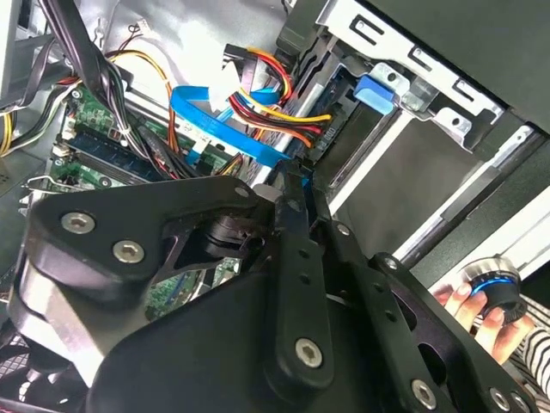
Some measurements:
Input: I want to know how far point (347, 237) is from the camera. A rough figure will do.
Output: 12cm
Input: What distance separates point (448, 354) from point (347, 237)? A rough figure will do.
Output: 5cm
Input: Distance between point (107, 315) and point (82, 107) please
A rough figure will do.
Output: 28cm
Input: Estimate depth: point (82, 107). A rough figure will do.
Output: 29cm
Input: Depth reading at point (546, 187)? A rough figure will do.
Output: 14cm
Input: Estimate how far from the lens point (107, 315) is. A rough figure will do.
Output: 7cm
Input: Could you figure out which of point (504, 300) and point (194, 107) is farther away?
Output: point (504, 300)
